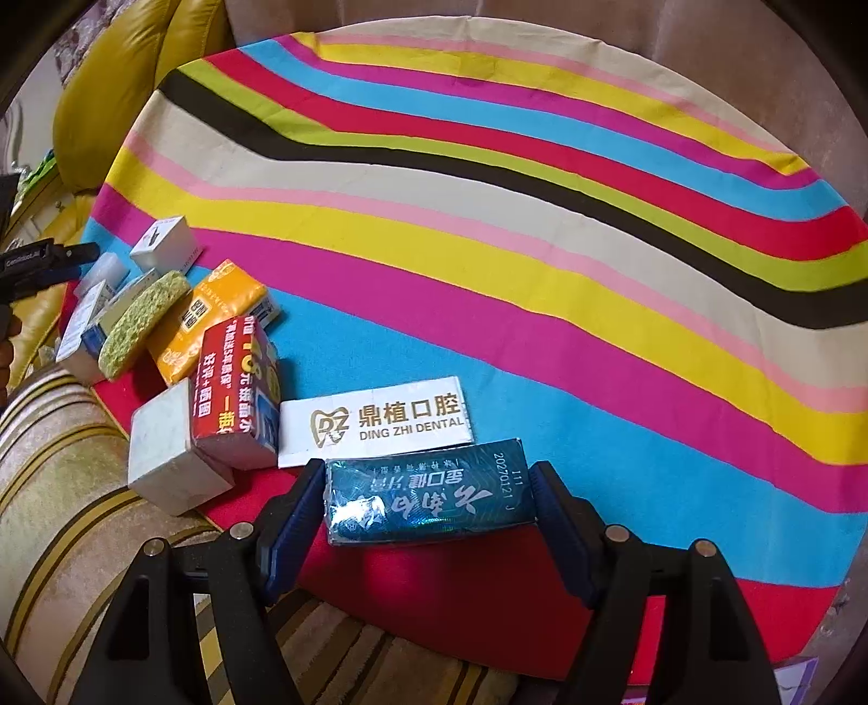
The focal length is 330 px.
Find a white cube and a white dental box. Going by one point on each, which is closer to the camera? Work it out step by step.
White cube: at (163, 456), depth ≈ 9.9 cm
White dental box: at (375, 421), depth ≈ 13.1 cm
Compare the depths: 9.9 < 13.1
Closer to the camera: white cube
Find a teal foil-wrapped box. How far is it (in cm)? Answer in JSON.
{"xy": [426, 497], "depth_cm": 10.2}
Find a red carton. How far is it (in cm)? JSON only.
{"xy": [234, 391], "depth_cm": 11.0}
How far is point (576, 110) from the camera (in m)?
0.29
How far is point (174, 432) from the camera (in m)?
0.10
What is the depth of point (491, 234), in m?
0.21
